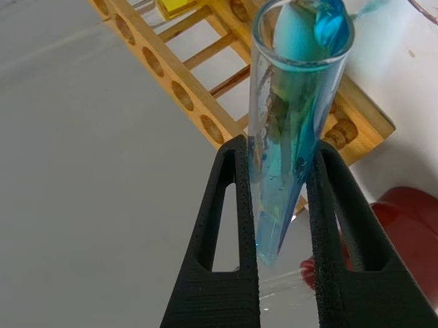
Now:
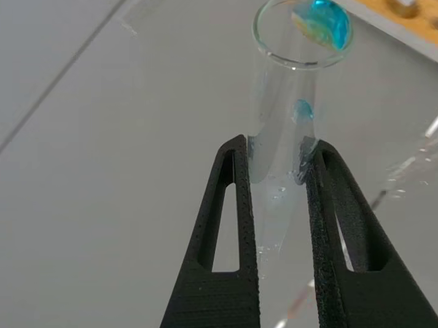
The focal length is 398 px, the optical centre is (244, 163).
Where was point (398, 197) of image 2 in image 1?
hidden
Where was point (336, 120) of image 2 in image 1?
[185, 212]
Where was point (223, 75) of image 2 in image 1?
[84, 136]
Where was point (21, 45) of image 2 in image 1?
out of view
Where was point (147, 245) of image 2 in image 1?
out of view
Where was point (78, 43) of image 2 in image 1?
out of view
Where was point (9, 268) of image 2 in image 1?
out of view
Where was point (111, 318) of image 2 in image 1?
out of view
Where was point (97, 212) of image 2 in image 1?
out of view
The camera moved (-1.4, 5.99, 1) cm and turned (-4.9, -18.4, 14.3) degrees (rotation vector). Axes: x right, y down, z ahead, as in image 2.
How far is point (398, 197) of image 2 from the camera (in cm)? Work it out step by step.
In image 1: hidden, so can't triangulate
Estimated depth ≈ 40.0 cm
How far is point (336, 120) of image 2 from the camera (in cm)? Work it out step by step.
In image 1: (185, 212)
Lens distortion: small
Without the rotation = (185, 212) rotated by (4.9, 18.4, -14.3) degrees = (322, 175)
Shift in y = 175 - 120 = 55 px
Pixels from centre = 175 - 163 = 12 px
Depth = (focal length * move down - pixels from centre * move ahead) / shift = (398 * 5.99 - 12 * 1) / 55 = (2384.02 - 12) / 55 = 2372.02 / 55 = 43.1 cm
